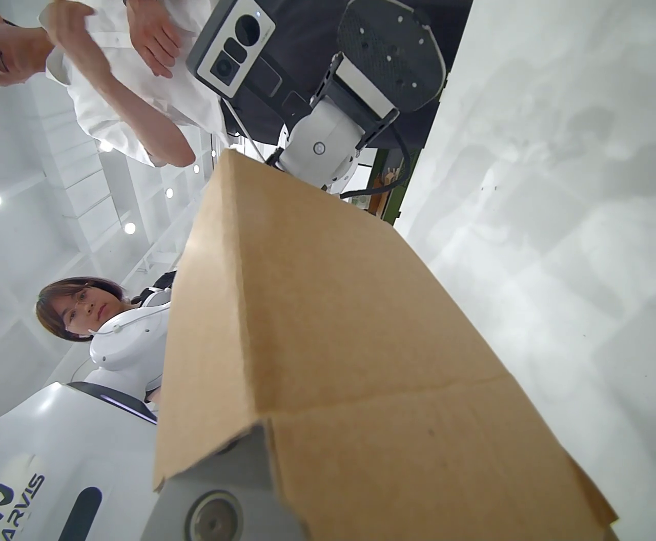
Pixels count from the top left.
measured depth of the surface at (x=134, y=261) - 444.7 centimeters.
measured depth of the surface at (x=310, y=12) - 42.3 centimeters.
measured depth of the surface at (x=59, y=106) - 295.1 centimeters.
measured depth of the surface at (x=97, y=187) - 370.6 centimeters.
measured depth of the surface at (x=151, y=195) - 447.9 centimeters.
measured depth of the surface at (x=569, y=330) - 20.3 centimeters.
